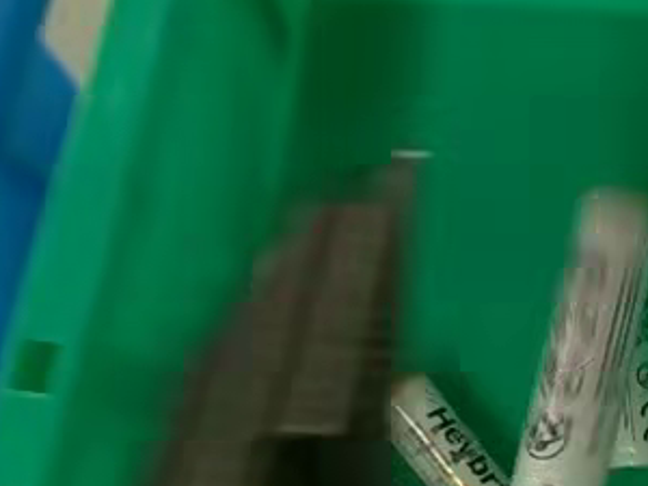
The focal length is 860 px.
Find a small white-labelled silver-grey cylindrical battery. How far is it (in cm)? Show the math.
Pixel: (577, 400)
Edge pixels: (550, 341), (628, 358)
Size in pixels = √((628 − 550)² + (358 − 341)²) = 80 px
Physical size ≈ 2.0 cm
Distance = focal length × physical size / size in pixels = 860 × 2.0 / 80 = 21.5 cm
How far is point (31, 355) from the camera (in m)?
0.134
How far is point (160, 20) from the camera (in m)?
0.163
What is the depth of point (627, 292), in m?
0.215
